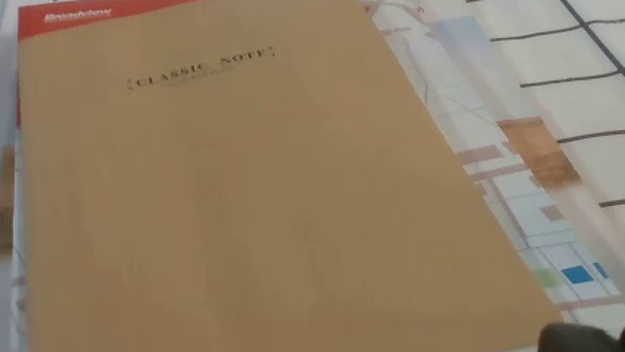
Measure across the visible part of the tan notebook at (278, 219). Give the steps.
Physical span ≈ 14.3 cm
Opposite edges: (27, 234), (486, 207)
Apparent span = √((486 − 27)² + (234 − 207)²) = 460 px
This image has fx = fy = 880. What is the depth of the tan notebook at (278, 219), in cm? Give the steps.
Depth = focal length × physical span ÷ apparent span = 880 × 14.3 ÷ 460 = 27.4 cm
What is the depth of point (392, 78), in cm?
32.3
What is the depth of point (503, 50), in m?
0.400
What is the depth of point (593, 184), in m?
0.327
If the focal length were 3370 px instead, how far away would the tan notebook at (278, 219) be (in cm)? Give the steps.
Depth = focal length × physical span ÷ apparent span = 3370 × 14.3 ÷ 460 = 104.8 cm
